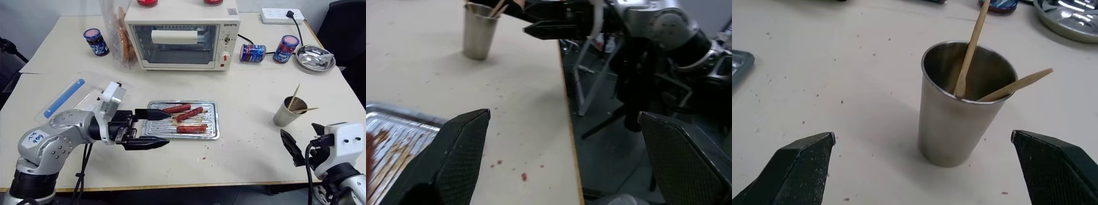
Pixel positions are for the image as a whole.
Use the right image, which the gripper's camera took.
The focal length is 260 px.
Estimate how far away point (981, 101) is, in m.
0.159
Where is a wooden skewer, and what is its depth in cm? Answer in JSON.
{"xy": [971, 45], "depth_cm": 18.2}
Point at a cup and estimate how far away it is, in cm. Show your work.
Position in the image: (962, 104)
Opposite edges: (920, 102), (1001, 106)
Span in pixels = √((1001 − 920)² + (106 − 102)²) = 81 px
Actual span ≈ 5.5 cm
Depth = focal length × actual span / span in pixels = 260 × 5.5 / 81 = 17.7 cm
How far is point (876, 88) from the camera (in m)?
0.274
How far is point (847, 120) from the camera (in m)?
0.245
